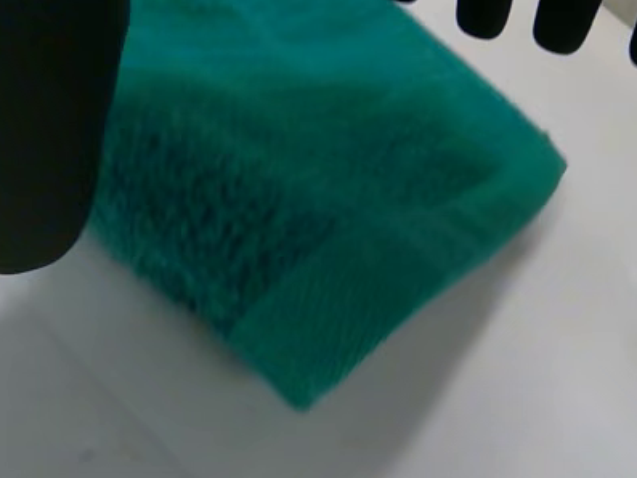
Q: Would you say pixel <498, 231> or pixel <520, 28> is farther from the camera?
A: Pixel <520, 28>
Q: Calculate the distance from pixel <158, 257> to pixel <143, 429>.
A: Around 3.8 centimetres
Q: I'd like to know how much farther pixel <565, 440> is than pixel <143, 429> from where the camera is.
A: Around 4.2 centimetres
